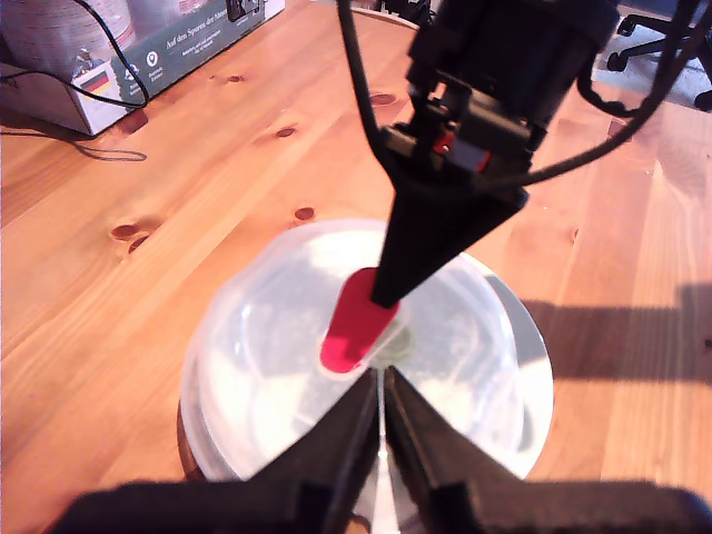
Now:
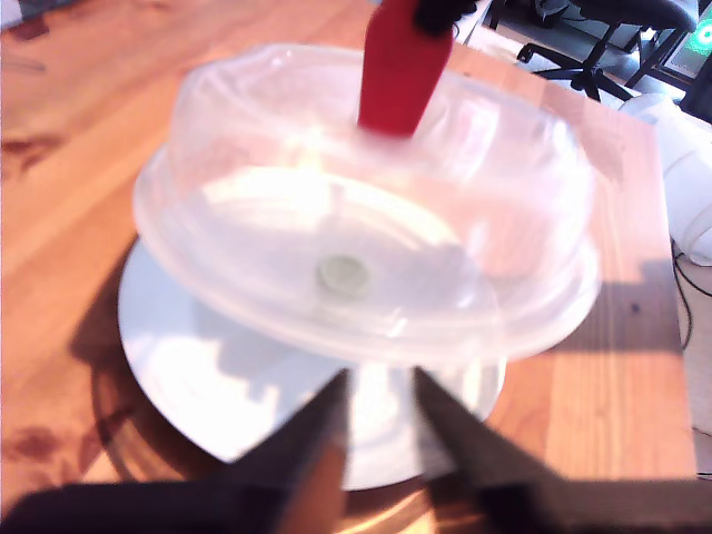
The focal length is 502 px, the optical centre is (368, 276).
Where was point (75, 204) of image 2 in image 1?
[170, 279]
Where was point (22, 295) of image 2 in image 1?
[131, 364]
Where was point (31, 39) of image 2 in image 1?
[135, 132]
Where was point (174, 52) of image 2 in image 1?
[250, 123]
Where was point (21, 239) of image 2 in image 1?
[130, 315]
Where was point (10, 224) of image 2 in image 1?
[122, 301]
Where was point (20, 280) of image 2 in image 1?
[130, 351]
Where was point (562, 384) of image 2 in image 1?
[618, 431]
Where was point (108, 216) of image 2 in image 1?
[196, 287]
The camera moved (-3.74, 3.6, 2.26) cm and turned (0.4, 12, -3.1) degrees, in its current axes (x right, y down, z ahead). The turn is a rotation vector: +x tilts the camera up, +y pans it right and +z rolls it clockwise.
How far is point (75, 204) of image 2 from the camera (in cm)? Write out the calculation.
In image 1: (170, 279)
Lens distortion: small
Without the rotation = (170, 279) rotated by (-0.4, -12, 3.1) degrees = (36, 268)
Parallax in y = 268 - 204 = 64 px
Pixels from centre = 268 - 276 = -8 px
Depth = (focal length · move down - pixels from centre · move ahead) / parallax = (502 · 3.6 - (-8) · 2.26) / 64 = (1807.2 - (-18.08)) / 64 = 1825.28 / 64 = 28.5 cm
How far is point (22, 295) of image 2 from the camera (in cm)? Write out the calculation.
In image 1: (131, 364)
Lens distortion: small
Without the rotation = (131, 364) rotated by (-0.4, -12, 3.1) degrees = (-20, 362)
Parallax in y = 362 - 295 = 67 px
Pixels from centre = 362 - 276 = 86 px
Depth = (focal length · move down - pixels from centre · move ahead) / parallax = (502 · 3.6 - 86 · 2.26) / 67 = (1807.2 - 194.36) / 67 = 1612.84 / 67 = 24.1 cm
